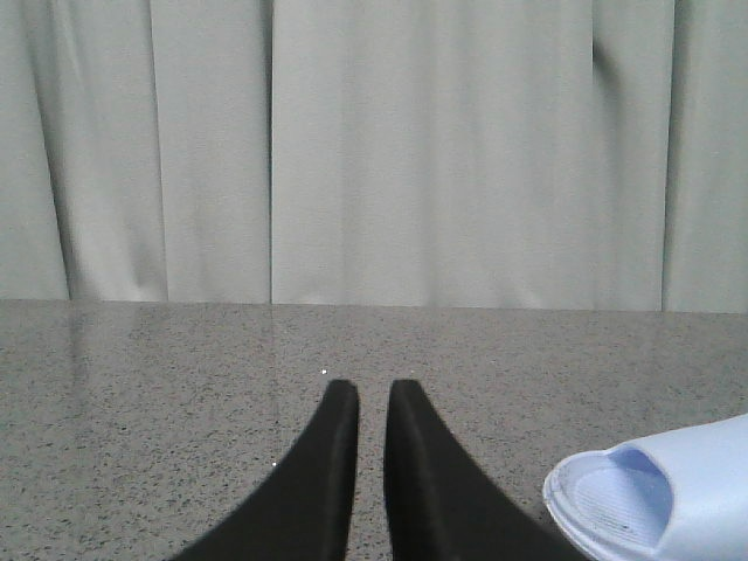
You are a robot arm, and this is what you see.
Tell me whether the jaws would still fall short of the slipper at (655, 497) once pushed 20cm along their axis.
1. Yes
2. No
2.
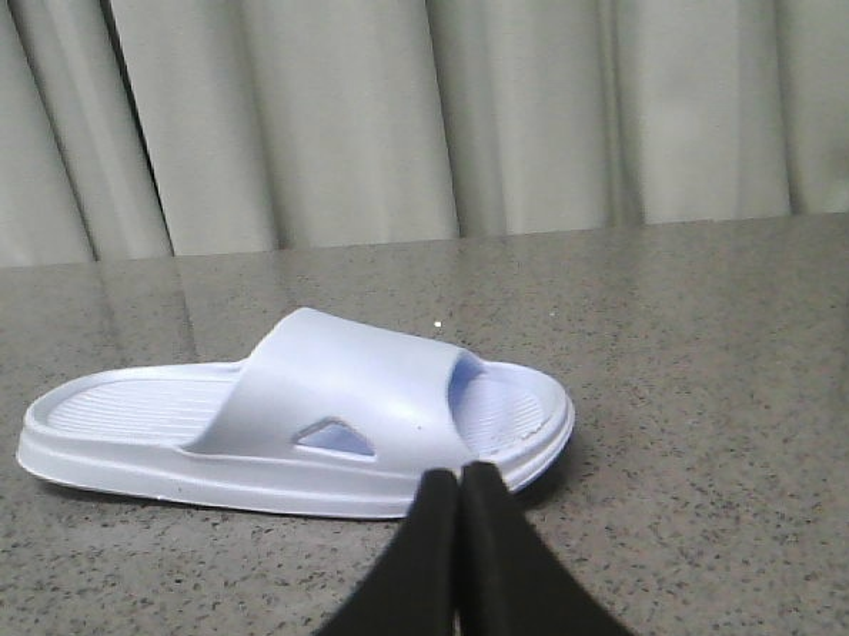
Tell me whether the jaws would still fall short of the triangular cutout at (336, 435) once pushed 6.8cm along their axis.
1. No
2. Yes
2.
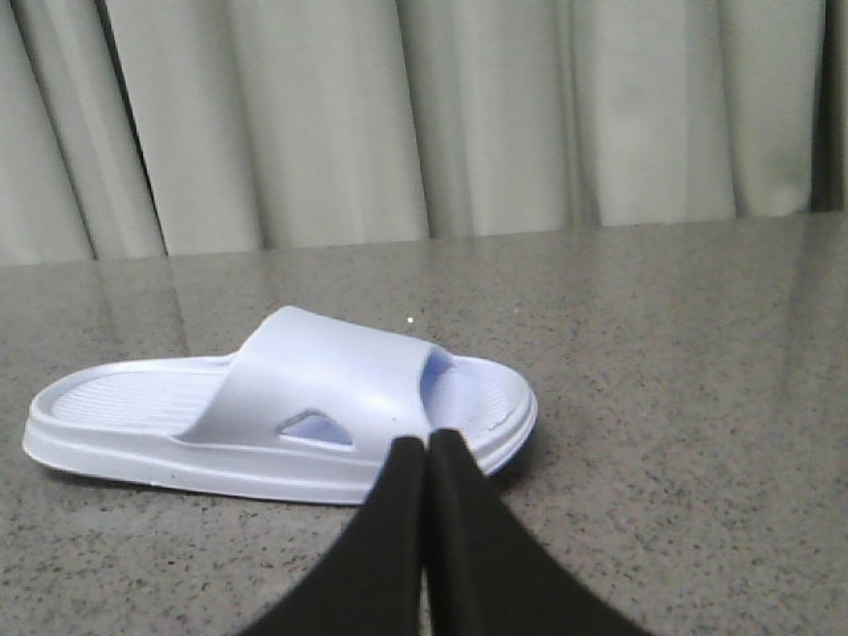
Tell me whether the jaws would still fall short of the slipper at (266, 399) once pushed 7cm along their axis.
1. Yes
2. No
1.
